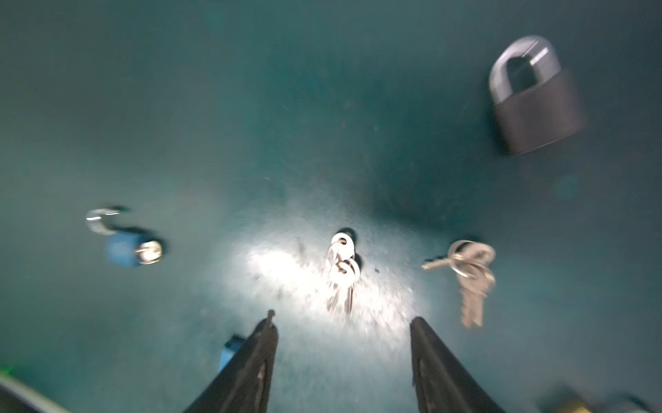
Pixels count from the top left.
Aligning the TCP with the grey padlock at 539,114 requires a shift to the right.
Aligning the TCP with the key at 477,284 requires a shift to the right.
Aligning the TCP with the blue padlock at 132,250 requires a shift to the left.
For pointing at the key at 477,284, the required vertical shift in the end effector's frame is down.
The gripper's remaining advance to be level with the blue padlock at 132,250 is 9.1 centimeters.
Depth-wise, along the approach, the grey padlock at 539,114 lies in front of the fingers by 6.5 centimeters.
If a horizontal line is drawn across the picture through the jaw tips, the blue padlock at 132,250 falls above it.
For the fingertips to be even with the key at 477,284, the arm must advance 4.3 centimeters.
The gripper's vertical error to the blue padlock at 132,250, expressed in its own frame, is 3.2 centimeters down.
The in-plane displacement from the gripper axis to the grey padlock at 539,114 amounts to 10.3 centimeters right and 7.0 centimeters up.
